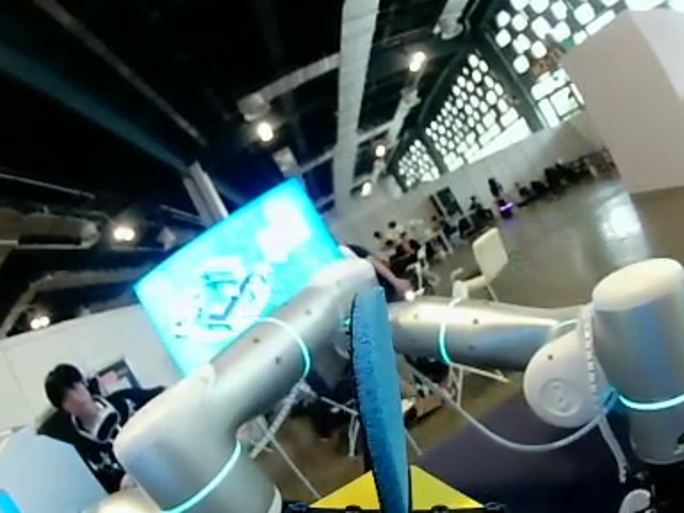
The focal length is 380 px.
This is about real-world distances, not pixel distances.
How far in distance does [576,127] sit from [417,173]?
330.8 cm

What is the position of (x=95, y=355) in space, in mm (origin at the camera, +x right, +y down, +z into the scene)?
(-2558, 835, 3137)

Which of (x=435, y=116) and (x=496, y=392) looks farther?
(x=435, y=116)

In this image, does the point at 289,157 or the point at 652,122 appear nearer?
the point at 652,122

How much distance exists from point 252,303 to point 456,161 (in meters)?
6.533

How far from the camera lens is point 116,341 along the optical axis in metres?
3.580

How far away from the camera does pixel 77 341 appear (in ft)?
10.084

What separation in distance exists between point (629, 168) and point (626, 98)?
120.7 cm

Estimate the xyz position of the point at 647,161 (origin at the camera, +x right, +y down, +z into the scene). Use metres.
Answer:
(4.437, -1.738, 4.175)

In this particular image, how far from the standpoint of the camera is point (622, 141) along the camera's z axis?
4501 mm

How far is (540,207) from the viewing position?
21.129 feet

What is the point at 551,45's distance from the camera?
5.236 meters

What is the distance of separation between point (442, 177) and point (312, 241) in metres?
5.901

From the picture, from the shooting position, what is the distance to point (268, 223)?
71.83 inches

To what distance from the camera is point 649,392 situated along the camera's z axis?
0.218 meters

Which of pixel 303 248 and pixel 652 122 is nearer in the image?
pixel 303 248

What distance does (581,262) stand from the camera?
3575mm
